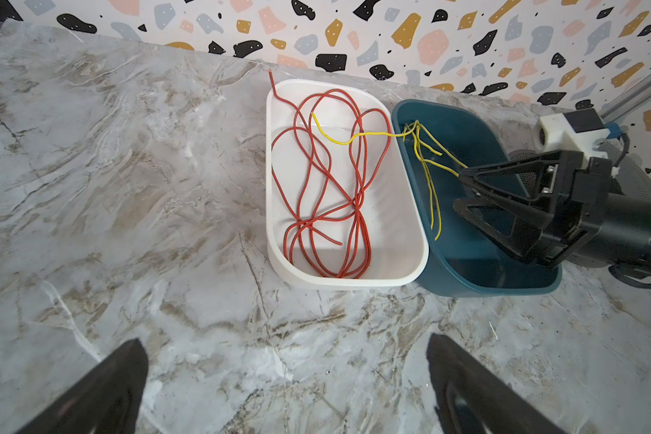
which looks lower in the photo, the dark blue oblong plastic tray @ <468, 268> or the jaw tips The jaw tips.
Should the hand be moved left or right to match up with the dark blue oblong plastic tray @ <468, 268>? Right.
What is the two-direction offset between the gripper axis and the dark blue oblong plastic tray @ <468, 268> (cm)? Right 22.8 centimeters, then down 14.6 centimeters.
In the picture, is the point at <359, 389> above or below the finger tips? Below.
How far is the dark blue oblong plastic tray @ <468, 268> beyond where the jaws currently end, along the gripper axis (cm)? 21.2 centimeters.
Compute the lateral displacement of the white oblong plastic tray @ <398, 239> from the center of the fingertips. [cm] Right 12.7 centimeters.
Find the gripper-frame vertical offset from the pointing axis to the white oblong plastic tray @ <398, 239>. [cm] Down 9.6 centimeters.
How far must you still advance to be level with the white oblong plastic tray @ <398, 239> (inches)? 7.8 inches.
